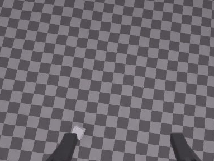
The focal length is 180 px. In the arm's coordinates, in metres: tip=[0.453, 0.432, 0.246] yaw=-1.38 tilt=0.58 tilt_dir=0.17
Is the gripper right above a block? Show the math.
Block: pixel (78, 131)
Where the gripper would land: (122, 121)
Offset right in the picture ≈ -0.086 m
Offset up in the picture ≈ -0.019 m
Picture right, in the arm's axes = (cos(yaw), sin(yaw)) = (cos(-1.38), sin(-1.38)) = (0.190, -0.982)
Picture up, in the arm's axes = (-sin(yaw), cos(yaw)) = (0.982, 0.190)
Move = offset right × picture right + offset up × picture up = -0.086 × (0.190, -0.982) + (-0.019) × (0.982, 0.190) = (-0.035, 0.081) m
Goal = tip + move = (0.453, 0.432) + (-0.035, 0.081) = (0.418, 0.513) m
Length of the move = √((-0.035)² + 0.081²) = 0.088 m
Lined up (within 0.02 m)? 0.088 ≥ 0.02, so no
